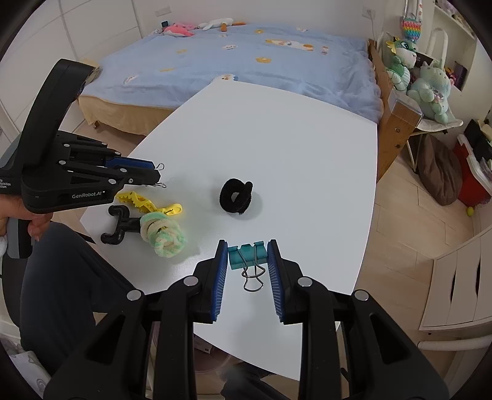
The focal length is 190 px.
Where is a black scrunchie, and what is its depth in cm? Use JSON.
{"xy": [236, 198], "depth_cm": 18.2}
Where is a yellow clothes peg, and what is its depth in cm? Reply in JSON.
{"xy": [147, 206], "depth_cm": 19.2}
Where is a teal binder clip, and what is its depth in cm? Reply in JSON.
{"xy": [247, 255], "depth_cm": 11.8}
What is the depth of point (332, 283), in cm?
15.1
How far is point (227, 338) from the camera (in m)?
0.133
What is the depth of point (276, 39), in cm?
79.1
